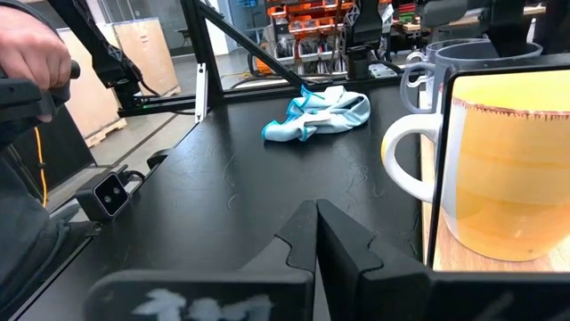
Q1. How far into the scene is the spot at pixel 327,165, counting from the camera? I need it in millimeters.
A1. 388 millimeters or so.

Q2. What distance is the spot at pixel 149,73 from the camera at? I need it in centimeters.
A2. The camera is 341.4 centimeters from the spot at pixel 149,73.

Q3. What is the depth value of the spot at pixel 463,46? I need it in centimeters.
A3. I'd estimate 30.3 centimeters.

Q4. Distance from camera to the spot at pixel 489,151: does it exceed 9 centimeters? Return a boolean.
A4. true

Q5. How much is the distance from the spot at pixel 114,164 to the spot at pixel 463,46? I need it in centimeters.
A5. Estimated: 264.2 centimeters.

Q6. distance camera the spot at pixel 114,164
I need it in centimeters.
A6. Close to 238.7 centimeters.

